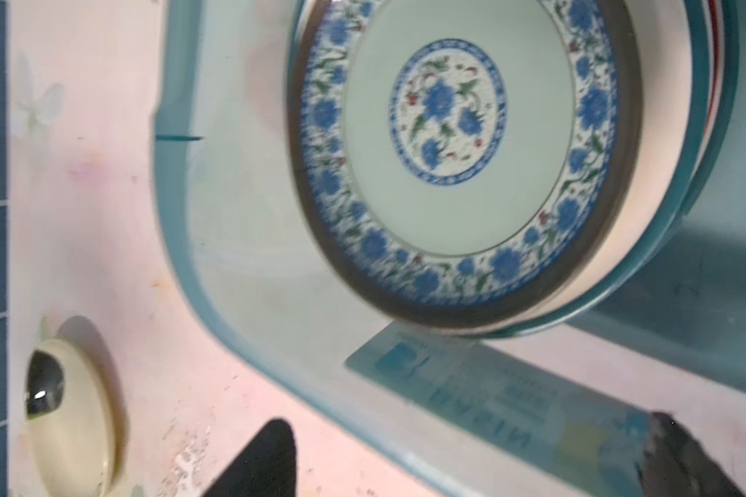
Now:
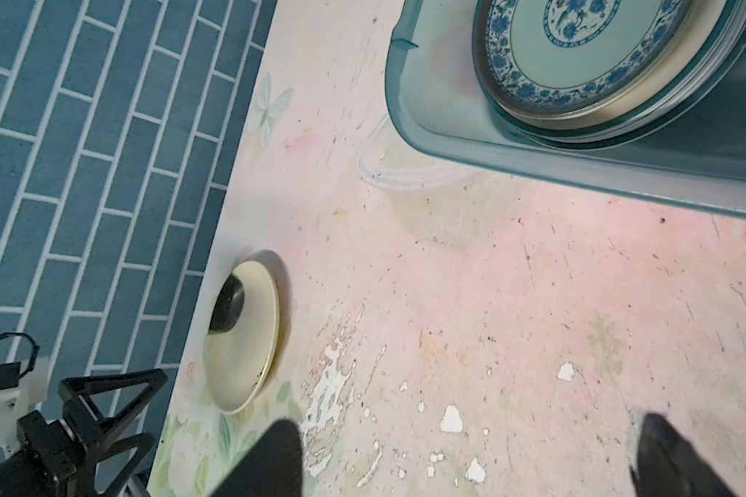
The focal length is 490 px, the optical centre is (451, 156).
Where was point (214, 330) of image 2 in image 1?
[33, 409]
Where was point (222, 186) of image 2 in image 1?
[2, 207]
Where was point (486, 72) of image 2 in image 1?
[310, 202]
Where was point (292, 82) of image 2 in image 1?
[61, 74]
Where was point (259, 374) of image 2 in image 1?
[103, 473]
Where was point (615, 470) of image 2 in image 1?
out of view
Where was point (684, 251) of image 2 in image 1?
hidden
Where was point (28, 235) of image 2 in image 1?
out of view
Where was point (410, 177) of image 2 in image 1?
[243, 260]
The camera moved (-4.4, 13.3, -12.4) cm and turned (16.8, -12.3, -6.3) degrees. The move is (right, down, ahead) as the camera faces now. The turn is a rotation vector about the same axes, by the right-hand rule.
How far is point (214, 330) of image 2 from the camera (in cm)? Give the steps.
Match in image 1: (33, 409)
Lens distortion: small, but non-square pixels can throw off triangulation
Depth by eye ≈ 58.8 cm
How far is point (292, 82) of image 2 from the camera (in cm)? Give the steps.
Match in image 1: (61, 74)
Lens distortion: small
Without the rotation = (61, 74) rotated by (-16.8, 12.3, 6.3) degrees = (216, 189)
Shift in y = 189 − 82 = 107 px
Pixels from centre = 189 − 156 = 33 px
Depth = (focal length × move down − pixels from centre × move ahead) ÷ shift = (490 × 13.3 − 33 × (-12.4)) ÷ 107 = (6517 − (-409.2)) ÷ 107 = 6926.2 ÷ 107 = 64.7 cm
